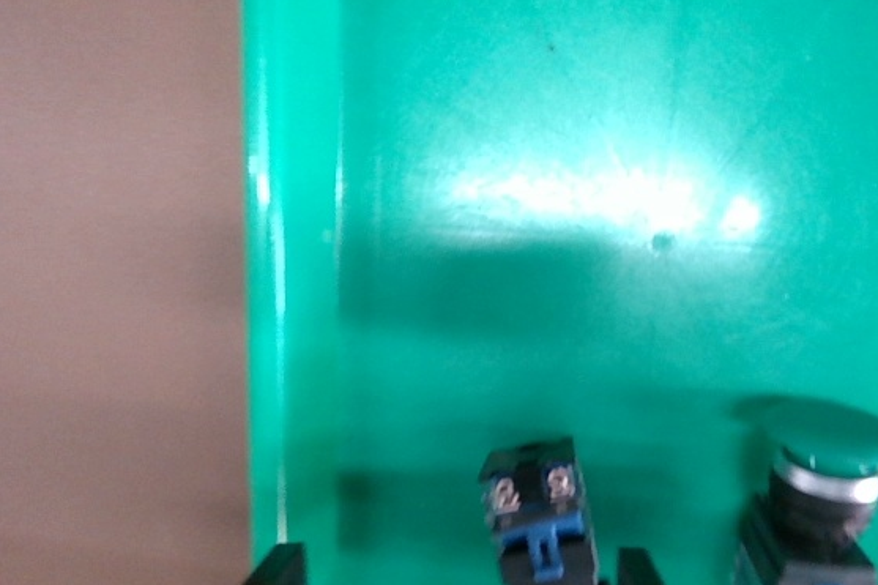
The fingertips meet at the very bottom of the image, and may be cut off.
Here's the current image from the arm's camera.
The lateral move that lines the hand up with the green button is 10.4 centimetres to the right.
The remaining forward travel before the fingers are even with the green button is 1.4 centimetres.
